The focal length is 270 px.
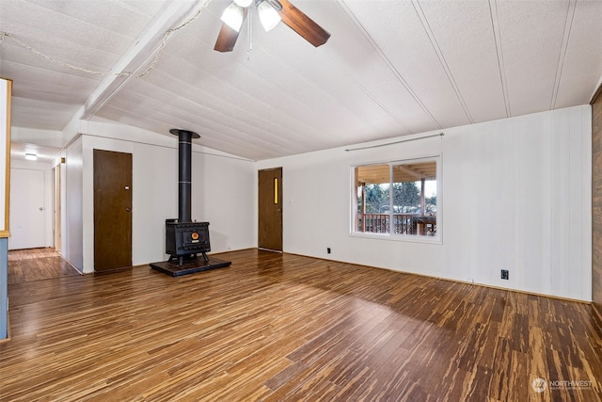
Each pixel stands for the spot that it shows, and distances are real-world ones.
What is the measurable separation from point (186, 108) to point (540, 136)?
4.74 metres

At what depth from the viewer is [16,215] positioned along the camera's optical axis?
6.49m

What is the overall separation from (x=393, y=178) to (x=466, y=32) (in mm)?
2834

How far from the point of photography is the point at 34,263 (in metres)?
5.08

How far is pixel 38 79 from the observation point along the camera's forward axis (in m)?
3.14

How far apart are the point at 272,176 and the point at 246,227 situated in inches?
57.6

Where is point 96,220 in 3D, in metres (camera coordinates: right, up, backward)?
(-3.45, -0.33, -4.47)

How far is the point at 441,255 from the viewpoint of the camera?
4.09 meters

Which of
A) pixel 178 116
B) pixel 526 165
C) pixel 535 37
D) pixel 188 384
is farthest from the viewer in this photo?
pixel 178 116

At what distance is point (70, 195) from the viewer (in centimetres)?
509

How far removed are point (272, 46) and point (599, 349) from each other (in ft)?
12.1

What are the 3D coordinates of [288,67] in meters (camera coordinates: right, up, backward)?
(-0.13, 1.35, -2.69)

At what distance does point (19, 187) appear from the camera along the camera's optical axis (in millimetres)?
6543

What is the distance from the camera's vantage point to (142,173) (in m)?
5.00

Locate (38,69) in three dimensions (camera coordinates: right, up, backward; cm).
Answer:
(-289, 145, -291)

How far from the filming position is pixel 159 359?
1.96 m

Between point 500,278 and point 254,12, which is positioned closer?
point 254,12

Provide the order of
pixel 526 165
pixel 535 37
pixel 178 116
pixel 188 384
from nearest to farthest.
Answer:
pixel 188 384 < pixel 535 37 < pixel 526 165 < pixel 178 116

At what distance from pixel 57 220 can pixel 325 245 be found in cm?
645

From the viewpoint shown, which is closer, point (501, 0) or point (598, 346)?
point (501, 0)

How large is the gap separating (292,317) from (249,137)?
11.2 feet

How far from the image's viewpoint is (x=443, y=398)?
1.58 metres

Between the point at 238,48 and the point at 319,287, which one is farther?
the point at 319,287
